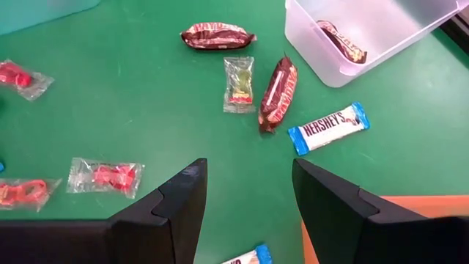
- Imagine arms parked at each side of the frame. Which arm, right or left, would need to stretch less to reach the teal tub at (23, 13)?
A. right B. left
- B. left
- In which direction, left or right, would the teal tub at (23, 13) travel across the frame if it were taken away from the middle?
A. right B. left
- B. left
